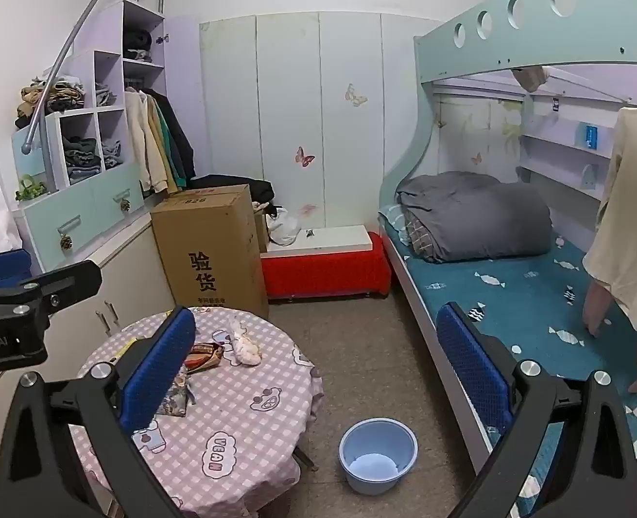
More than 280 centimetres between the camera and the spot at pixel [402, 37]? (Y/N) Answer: N
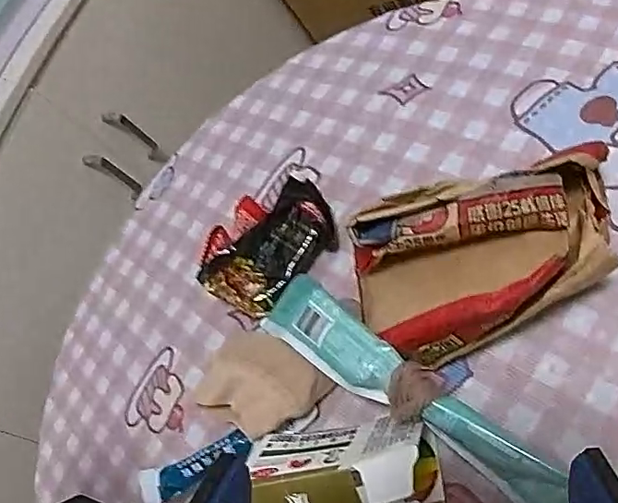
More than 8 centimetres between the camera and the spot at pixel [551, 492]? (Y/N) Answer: Y
